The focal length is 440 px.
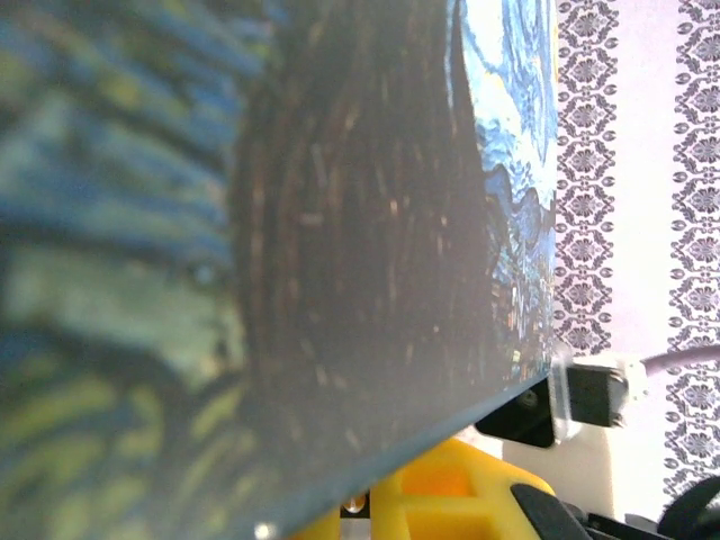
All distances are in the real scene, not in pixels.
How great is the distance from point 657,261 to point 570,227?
110 millimetres

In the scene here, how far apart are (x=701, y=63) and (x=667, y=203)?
0.167 meters

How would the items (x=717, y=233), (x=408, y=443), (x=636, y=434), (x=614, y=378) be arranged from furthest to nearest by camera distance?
(x=636, y=434) > (x=717, y=233) > (x=614, y=378) > (x=408, y=443)

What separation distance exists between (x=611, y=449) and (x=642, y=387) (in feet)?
0.099

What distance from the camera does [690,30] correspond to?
52.9 centimetres

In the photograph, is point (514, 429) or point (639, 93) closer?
point (514, 429)

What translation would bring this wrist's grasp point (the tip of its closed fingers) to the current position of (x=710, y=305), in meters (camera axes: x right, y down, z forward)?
(0.430, 0.004, 0.433)

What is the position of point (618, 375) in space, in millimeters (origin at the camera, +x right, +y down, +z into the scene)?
(105, 40, 174)

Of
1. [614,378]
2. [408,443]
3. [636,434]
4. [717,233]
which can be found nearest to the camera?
[408,443]

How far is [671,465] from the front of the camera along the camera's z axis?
55.0cm

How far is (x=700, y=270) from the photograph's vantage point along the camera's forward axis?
53.1cm

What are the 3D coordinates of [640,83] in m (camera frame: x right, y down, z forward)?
(0.365, -0.241, 0.554)

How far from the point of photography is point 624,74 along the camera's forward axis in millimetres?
563

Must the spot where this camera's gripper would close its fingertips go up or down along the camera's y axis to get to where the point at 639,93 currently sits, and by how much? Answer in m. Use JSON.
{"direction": "up", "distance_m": 0.262}

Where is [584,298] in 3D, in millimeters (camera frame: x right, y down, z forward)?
(312, 34, 592)

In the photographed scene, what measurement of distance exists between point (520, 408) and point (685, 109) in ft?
1.791

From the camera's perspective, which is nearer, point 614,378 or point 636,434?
point 614,378

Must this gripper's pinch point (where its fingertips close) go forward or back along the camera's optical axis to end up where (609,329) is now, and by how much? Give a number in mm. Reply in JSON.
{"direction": "forward", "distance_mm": 485}

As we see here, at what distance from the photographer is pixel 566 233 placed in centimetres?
60.1

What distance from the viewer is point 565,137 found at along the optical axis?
598mm

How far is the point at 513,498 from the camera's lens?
60 mm

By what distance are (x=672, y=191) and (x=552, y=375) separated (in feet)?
1.653

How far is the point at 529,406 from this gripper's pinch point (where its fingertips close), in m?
0.119

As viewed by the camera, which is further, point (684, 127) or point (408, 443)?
point (684, 127)

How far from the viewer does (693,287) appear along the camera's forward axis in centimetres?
53.4

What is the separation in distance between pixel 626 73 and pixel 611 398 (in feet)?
1.828

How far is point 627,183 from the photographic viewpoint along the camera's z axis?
56.5 cm
